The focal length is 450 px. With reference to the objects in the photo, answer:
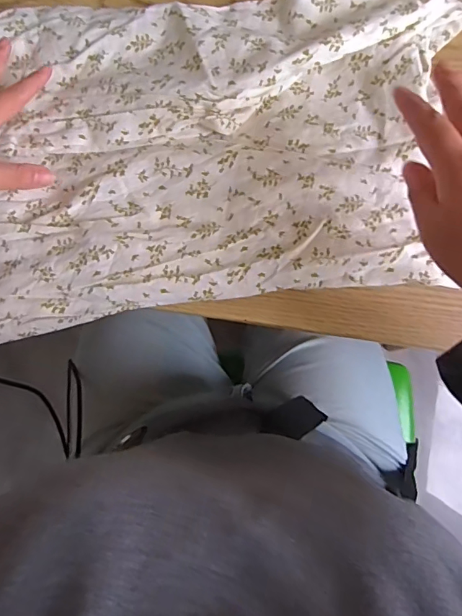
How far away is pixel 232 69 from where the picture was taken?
0.33 meters

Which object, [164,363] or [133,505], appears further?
[164,363]

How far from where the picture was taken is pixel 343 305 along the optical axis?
1.217 feet

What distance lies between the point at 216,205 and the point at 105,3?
0.23m

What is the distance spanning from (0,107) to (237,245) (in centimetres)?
21.0

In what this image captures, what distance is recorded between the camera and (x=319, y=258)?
13.59 inches

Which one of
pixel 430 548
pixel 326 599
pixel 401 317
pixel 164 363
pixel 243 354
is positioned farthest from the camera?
pixel 243 354

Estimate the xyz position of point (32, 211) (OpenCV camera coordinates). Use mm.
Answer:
(-167, -82, 360)

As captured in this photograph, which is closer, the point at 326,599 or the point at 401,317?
the point at 326,599

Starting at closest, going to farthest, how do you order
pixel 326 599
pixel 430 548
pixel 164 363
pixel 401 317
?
pixel 326 599 < pixel 430 548 < pixel 401 317 < pixel 164 363

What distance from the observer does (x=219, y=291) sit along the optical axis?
0.35 m

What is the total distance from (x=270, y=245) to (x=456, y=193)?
14.4 centimetres

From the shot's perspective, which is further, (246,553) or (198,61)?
(198,61)

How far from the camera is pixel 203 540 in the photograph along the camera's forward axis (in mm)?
231

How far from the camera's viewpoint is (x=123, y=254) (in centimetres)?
34.4

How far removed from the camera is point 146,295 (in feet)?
1.14

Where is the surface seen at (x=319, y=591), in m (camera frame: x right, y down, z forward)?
(0.035, 0.113, 0.217)

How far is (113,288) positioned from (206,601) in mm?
206

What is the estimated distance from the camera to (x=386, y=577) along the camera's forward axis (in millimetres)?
221

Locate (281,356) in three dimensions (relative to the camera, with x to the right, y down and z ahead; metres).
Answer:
(0.060, 0.052, 0.587)

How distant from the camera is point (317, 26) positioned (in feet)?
1.17

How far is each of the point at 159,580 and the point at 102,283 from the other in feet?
0.66

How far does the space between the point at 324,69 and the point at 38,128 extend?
0.25 meters
